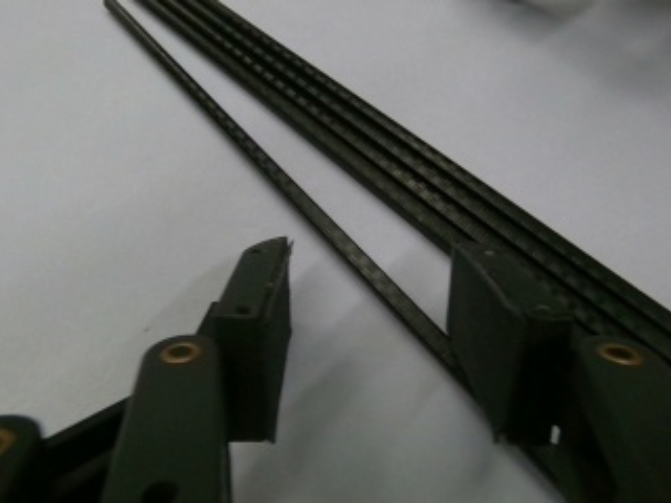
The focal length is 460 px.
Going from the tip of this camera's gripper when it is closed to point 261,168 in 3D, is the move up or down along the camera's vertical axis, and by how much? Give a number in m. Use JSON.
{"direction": "up", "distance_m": 0.031}

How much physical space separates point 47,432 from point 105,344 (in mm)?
21

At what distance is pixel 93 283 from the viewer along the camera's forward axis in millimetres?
113

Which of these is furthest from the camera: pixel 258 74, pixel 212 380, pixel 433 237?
pixel 258 74

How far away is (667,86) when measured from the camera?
148mm

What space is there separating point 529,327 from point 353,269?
0.056 m

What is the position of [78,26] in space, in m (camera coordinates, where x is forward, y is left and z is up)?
(0.154, 0.088, 0.077)

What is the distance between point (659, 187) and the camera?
5.14 inches

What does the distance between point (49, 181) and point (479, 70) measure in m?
0.136

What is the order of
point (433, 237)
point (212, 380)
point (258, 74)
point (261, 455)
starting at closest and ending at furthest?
point (212, 380), point (261, 455), point (433, 237), point (258, 74)

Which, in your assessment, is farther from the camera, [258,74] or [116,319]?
[258,74]

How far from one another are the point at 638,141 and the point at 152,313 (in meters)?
0.148

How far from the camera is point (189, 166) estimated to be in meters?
0.130

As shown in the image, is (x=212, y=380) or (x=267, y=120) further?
(x=267, y=120)

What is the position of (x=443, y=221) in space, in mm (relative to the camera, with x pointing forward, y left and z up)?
(120, -28, 8)

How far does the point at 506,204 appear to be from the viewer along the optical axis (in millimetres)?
121

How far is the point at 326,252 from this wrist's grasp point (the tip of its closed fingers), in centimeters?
1.4

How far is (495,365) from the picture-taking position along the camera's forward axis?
2.94 inches

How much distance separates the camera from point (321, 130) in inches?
5.21

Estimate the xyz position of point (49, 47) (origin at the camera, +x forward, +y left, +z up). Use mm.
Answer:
(149, 95, 68)

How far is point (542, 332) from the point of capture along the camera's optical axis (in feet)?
0.220

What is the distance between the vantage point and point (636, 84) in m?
0.148

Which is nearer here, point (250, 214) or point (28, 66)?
point (250, 214)

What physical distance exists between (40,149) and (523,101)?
0.147 metres

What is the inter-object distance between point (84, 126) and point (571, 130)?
0.147 meters

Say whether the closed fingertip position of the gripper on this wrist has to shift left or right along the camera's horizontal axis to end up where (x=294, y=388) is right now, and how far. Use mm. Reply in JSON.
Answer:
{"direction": "left", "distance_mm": 18}

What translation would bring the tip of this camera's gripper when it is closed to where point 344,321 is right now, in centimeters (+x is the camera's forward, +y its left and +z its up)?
(-0.3, 0.6, -1.0)
